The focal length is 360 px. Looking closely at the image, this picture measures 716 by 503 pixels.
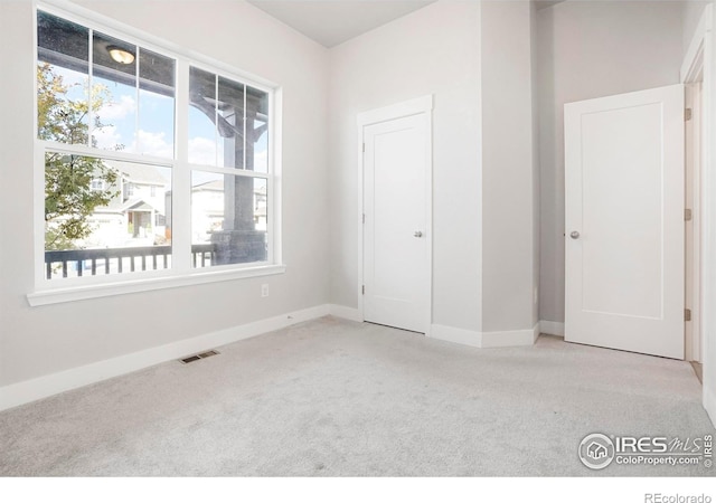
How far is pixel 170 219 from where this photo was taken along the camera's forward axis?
9.14 ft

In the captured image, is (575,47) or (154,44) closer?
(154,44)

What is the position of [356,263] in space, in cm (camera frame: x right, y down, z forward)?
(-2, 13, 383)

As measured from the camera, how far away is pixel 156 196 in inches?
106

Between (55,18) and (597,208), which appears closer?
(55,18)

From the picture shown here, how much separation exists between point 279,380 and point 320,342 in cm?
81

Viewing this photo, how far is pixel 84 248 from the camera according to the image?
234 cm

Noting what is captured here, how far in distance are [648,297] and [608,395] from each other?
3.82ft

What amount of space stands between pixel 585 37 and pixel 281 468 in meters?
3.93

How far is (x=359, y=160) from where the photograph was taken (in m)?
3.72

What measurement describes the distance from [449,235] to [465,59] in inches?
58.3

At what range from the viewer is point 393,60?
347cm

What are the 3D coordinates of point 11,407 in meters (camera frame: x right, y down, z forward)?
(-1.90, 0.86, 1.95)

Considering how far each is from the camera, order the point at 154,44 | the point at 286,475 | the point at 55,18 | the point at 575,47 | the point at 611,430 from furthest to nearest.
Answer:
the point at 575,47, the point at 154,44, the point at 55,18, the point at 611,430, the point at 286,475

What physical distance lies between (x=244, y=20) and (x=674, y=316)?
13.9ft

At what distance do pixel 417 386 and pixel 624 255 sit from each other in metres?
2.04

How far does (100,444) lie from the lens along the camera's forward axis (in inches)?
63.6

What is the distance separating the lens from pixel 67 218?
2.26 m

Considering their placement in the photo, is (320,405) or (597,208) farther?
(597,208)

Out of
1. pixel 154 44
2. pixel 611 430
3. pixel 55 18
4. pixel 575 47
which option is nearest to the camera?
pixel 611 430

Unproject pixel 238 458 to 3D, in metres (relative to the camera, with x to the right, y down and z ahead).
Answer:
(-0.50, 0.88, 1.50)

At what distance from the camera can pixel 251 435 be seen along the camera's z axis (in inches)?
66.1

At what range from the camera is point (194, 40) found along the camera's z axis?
277 cm
